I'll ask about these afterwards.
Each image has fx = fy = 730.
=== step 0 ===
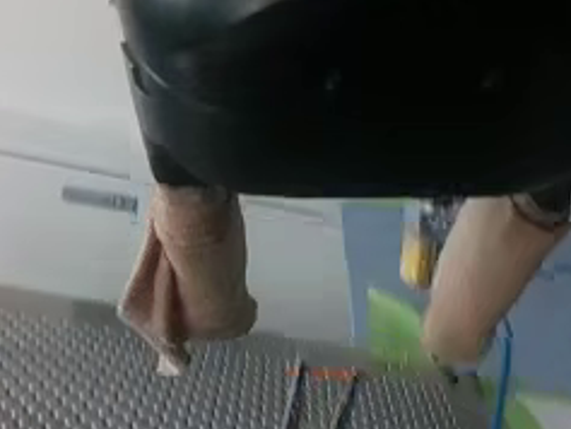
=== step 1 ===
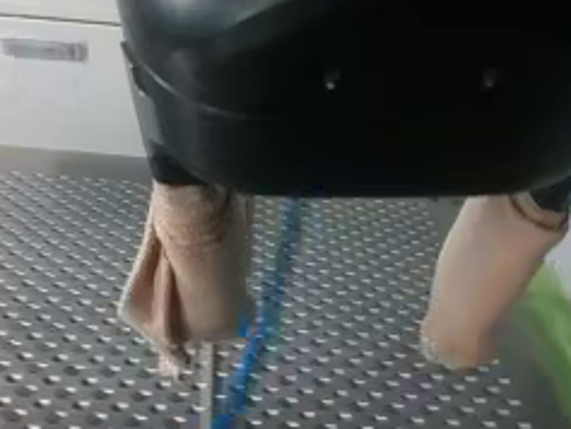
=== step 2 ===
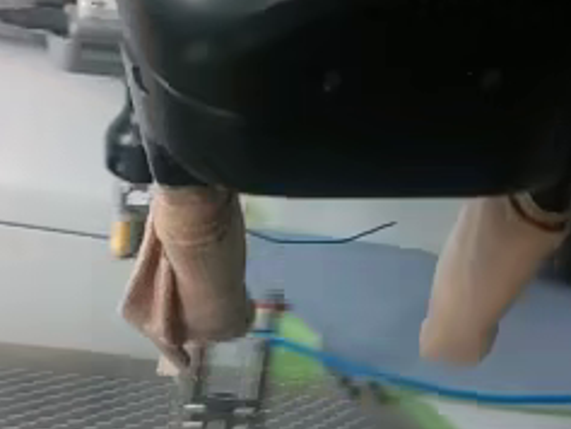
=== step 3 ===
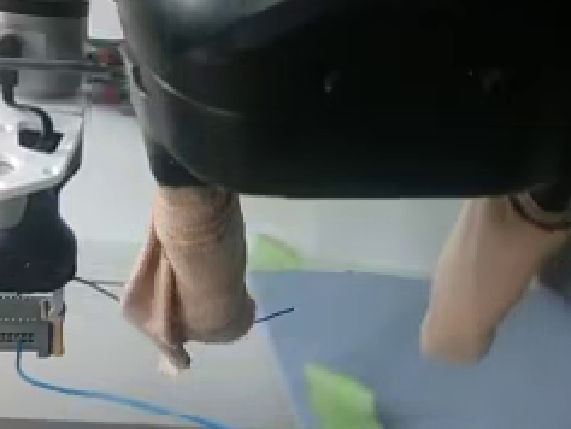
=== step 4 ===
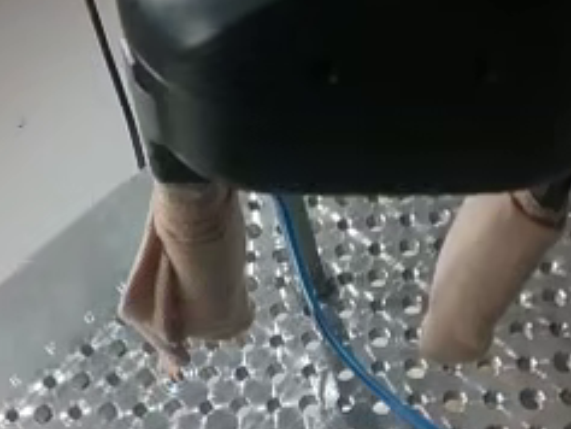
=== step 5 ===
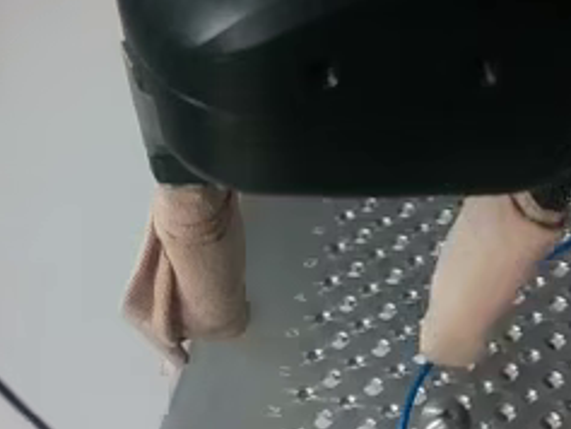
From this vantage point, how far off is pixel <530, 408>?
Approximately 0.325 metres
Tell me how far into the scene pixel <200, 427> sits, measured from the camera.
Approximately 0.329 metres
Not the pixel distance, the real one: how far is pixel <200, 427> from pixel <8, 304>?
Approximately 0.125 metres
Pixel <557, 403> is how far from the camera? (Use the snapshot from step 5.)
Approximately 0.327 metres
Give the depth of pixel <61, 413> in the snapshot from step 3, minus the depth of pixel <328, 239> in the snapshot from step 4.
0.791 metres
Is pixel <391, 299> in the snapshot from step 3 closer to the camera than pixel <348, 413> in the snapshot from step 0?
Nope
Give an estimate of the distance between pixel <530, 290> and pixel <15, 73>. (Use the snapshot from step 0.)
Approximately 0.997 metres
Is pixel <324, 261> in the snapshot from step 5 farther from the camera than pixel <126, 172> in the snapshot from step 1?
Nope
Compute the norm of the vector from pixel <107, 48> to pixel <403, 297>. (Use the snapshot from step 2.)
Approximately 0.732 metres
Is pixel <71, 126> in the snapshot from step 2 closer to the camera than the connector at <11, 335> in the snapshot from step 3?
Nope
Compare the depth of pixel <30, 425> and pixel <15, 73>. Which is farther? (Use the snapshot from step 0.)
Pixel <15, 73>
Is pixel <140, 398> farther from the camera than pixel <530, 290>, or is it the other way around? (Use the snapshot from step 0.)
Pixel <530, 290>
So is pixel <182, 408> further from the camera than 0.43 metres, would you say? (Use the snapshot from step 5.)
Nope
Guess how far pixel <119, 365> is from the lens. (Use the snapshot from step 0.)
Approximately 0.652 metres
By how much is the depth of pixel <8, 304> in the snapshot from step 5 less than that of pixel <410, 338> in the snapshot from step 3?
0.664 metres
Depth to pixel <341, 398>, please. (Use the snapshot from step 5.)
Approximately 0.333 metres
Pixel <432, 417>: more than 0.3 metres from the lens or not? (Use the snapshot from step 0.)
Yep
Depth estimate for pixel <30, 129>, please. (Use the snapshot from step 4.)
Approximately 1.385 metres
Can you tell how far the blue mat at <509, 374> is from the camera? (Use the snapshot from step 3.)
Approximately 0.988 metres
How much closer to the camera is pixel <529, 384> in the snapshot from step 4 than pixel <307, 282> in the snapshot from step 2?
0.723 metres
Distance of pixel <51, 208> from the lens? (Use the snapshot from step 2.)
Approximately 1.181 metres
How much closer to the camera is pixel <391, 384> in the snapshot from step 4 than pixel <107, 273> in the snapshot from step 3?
0.875 metres
